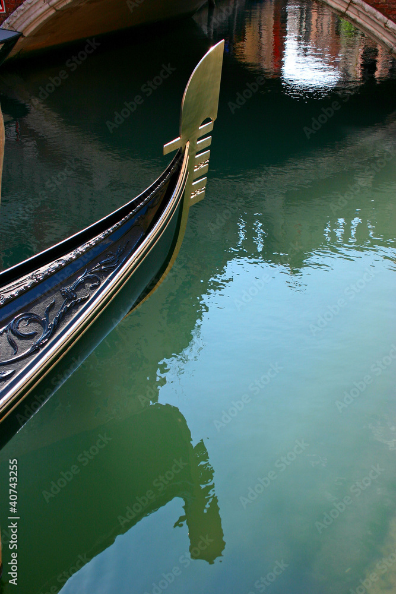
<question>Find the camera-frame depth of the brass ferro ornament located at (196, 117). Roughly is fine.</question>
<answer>3.1 m</answer>
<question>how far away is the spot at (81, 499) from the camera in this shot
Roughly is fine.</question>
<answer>2.9 m</answer>
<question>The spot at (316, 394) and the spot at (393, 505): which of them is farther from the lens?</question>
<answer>The spot at (316, 394)</answer>
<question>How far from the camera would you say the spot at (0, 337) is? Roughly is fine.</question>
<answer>2.6 m</answer>
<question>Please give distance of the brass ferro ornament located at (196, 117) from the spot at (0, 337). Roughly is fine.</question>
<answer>1.1 m</answer>
